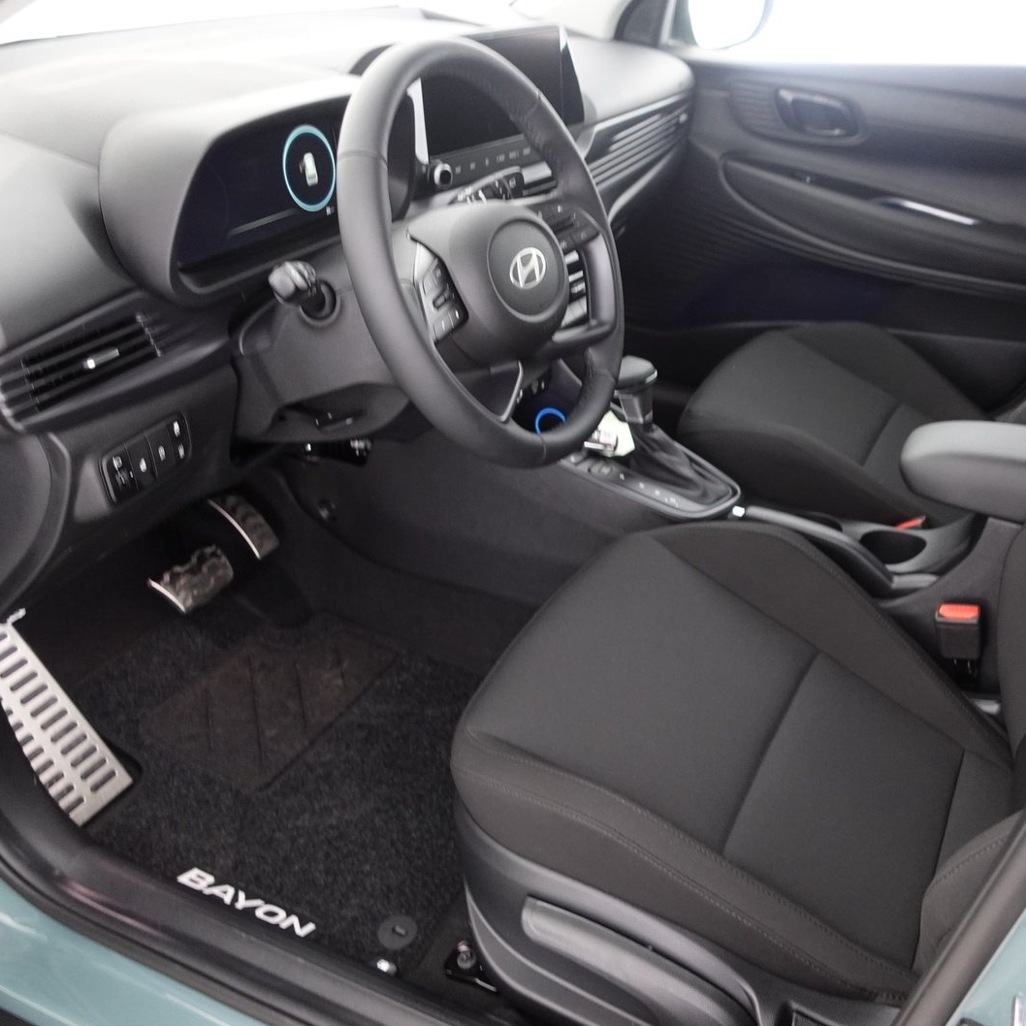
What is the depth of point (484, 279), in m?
0.86
